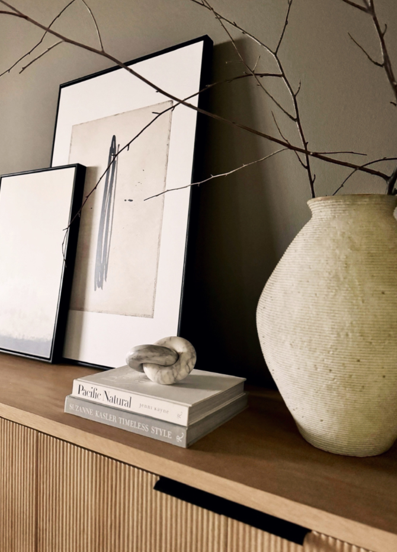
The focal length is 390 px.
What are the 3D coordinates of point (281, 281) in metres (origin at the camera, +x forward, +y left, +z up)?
(0.59, -0.12, -0.01)

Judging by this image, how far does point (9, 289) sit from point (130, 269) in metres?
0.47

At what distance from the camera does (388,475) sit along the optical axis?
0.53 metres

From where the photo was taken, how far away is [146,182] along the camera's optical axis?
1030 mm

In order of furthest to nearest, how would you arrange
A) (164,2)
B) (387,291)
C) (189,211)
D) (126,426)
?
(164,2), (189,211), (126,426), (387,291)

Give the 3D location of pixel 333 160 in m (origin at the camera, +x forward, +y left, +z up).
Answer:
(0.57, -0.20, 0.17)

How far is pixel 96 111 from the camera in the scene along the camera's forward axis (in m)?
1.17

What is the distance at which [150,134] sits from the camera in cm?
104

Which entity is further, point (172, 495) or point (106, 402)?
point (106, 402)

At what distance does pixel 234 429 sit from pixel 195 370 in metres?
0.20

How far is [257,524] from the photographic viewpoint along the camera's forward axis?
19.3 inches

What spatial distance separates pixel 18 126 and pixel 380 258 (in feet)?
4.53

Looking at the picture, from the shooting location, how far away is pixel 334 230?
1.86 feet

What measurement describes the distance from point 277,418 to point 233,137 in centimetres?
67

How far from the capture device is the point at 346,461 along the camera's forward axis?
1.85 feet

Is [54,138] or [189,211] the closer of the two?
[189,211]

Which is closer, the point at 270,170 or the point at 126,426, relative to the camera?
the point at 126,426

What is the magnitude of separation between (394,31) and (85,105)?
0.85 metres

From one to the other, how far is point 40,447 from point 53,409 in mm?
67

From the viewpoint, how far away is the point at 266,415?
74cm

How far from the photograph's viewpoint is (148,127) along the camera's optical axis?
1.06m

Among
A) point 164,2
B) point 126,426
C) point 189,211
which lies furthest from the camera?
point 164,2

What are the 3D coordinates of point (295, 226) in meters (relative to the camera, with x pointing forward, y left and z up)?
(0.90, -0.22, 0.11)
